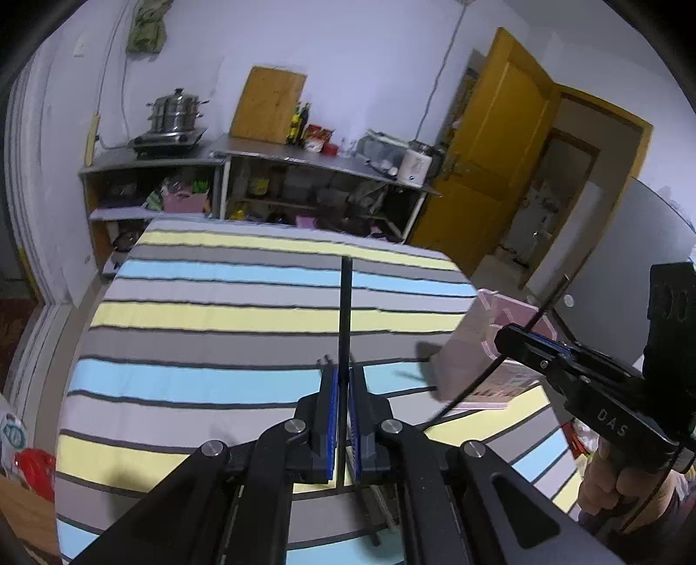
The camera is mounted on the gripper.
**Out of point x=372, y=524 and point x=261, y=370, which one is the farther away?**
point x=261, y=370

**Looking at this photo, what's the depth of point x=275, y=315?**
around 37.0 cm

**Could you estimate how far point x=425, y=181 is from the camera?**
around 135.5 cm

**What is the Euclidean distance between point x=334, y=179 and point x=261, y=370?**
around 141.8 cm

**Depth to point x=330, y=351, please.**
around 35.3 cm

